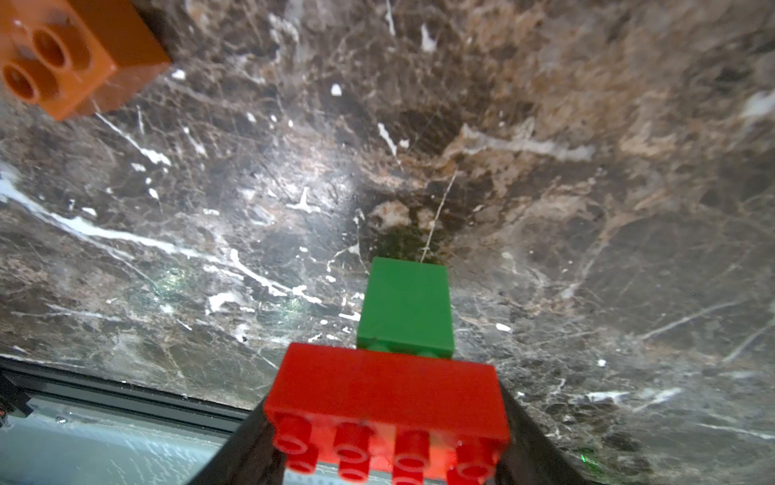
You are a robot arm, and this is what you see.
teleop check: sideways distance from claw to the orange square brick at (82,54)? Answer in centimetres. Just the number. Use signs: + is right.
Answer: -7.6
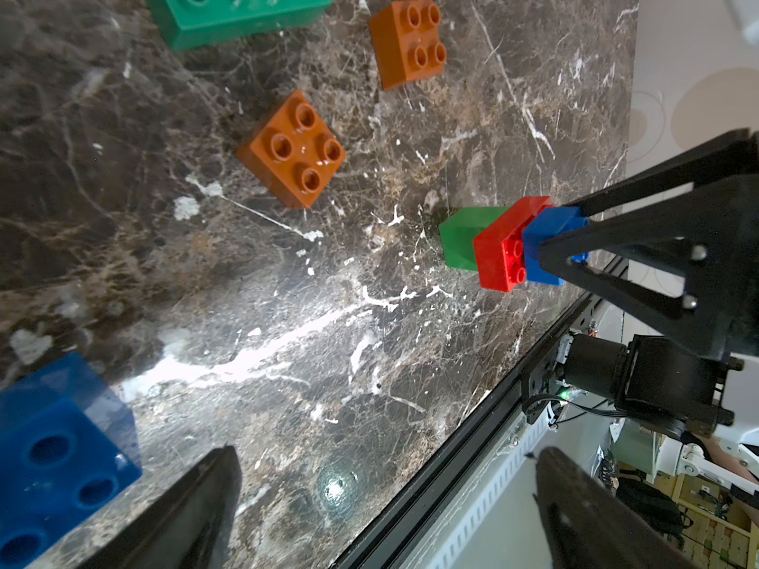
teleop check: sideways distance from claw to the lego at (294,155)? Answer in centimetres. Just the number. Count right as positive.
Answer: -3.6
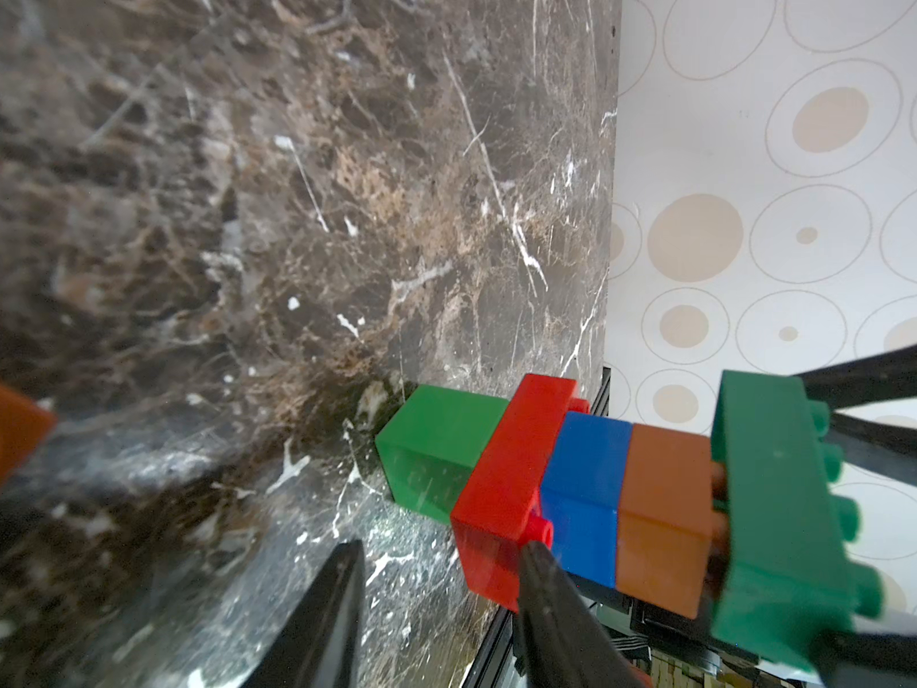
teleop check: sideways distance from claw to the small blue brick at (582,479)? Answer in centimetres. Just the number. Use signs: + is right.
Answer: 3.8
